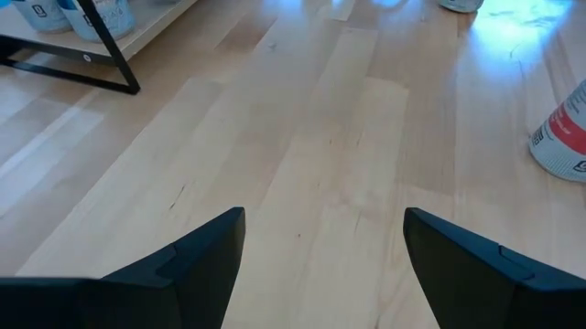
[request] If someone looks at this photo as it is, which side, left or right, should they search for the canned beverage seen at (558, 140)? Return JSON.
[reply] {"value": "right"}
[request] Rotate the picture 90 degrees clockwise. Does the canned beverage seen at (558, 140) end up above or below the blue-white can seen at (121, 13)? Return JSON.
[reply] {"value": "below"}
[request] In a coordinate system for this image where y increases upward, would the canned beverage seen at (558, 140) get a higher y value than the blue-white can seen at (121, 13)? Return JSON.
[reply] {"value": "no"}
